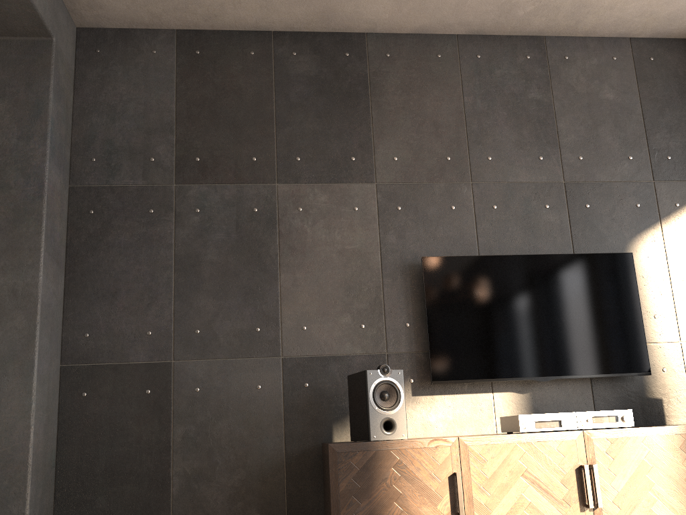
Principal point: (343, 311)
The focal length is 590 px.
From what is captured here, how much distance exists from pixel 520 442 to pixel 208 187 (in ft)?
7.16

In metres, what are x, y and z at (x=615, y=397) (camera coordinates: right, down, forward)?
(1.55, 0.49, 3.38)

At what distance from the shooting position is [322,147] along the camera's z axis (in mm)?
3531

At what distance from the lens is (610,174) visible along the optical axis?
367 centimetres

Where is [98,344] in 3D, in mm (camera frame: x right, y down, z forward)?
(-1310, 174, 3174)

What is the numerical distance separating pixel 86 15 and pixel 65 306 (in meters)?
1.72

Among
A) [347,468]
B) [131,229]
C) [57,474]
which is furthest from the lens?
[131,229]

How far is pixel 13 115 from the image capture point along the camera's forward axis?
3087mm

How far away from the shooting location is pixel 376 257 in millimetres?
3419

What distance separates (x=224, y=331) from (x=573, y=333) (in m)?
1.96

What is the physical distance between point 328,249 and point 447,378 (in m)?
0.99

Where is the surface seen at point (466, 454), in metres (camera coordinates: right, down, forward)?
(0.57, 0.65, 2.71)

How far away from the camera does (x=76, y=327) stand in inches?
125

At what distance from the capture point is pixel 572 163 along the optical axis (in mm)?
3663

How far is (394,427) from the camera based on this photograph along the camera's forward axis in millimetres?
2758

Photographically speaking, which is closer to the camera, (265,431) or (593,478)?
(593,478)

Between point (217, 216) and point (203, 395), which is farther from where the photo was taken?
point (217, 216)

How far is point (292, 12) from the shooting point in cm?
352

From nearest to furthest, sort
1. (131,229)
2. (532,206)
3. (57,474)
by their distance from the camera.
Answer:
(57,474) < (131,229) < (532,206)

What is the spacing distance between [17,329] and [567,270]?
2946 mm

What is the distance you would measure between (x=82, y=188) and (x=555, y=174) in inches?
110

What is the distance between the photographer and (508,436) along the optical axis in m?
2.75

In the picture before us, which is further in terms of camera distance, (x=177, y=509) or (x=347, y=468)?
(x=177, y=509)
